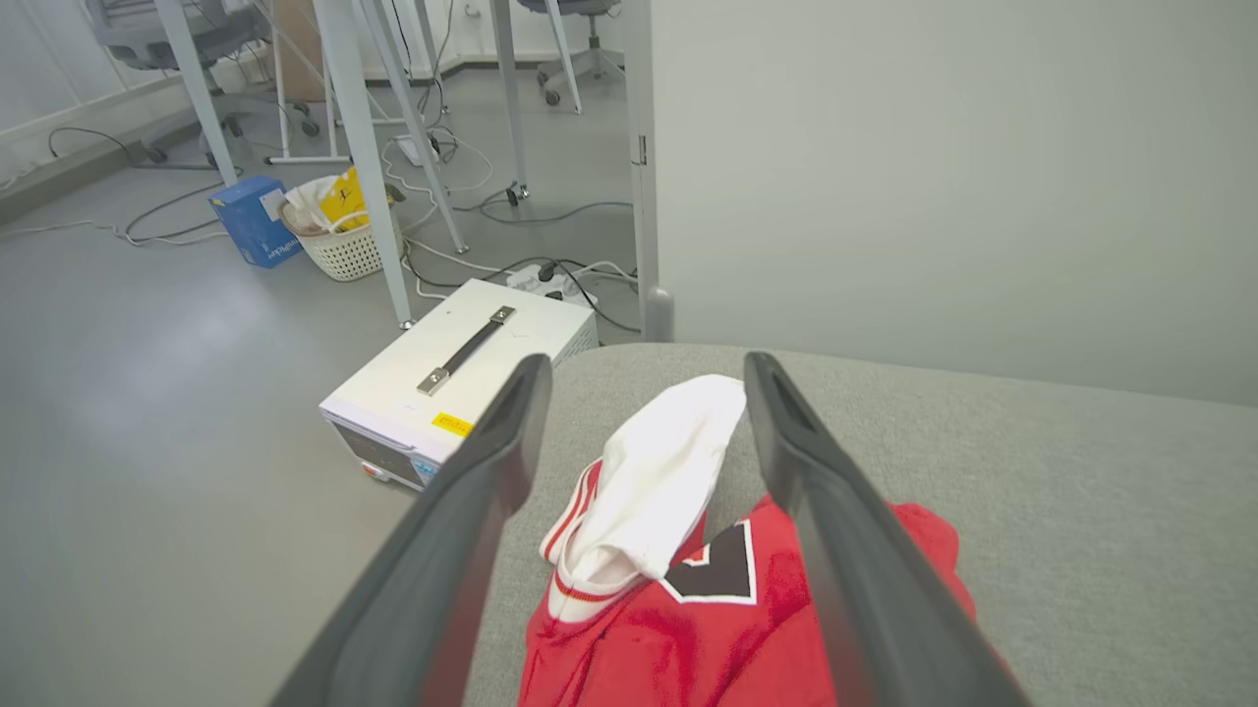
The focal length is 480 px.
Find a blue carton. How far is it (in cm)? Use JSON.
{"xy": [247, 204], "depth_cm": 118.4}
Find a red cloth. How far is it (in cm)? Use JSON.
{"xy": [705, 639], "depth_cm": 17.6}
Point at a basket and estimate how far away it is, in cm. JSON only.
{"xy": [342, 251], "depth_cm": 115.4}
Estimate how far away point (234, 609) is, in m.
0.643
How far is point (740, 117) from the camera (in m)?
0.493
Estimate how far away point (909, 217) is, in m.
0.508
